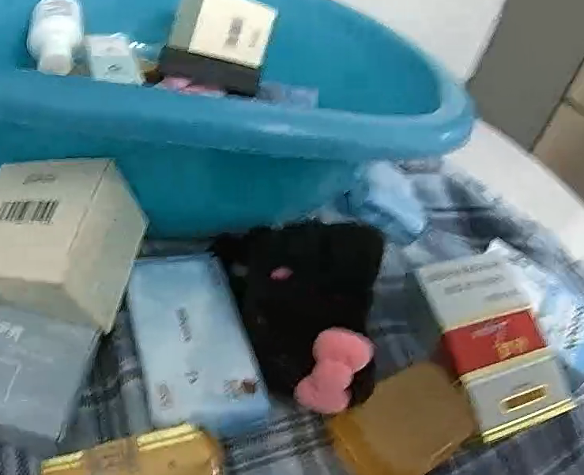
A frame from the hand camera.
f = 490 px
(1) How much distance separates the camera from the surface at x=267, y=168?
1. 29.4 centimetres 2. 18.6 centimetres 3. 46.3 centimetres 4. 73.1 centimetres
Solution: 2.
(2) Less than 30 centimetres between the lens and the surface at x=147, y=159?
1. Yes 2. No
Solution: 1.
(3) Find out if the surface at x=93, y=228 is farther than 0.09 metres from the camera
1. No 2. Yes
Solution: 2.
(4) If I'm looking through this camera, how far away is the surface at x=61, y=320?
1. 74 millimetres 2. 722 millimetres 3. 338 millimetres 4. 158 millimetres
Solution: 4.
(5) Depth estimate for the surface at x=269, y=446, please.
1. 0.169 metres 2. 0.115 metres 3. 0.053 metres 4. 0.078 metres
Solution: 1.
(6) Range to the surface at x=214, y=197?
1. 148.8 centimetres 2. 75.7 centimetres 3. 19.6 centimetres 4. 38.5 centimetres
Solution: 3.
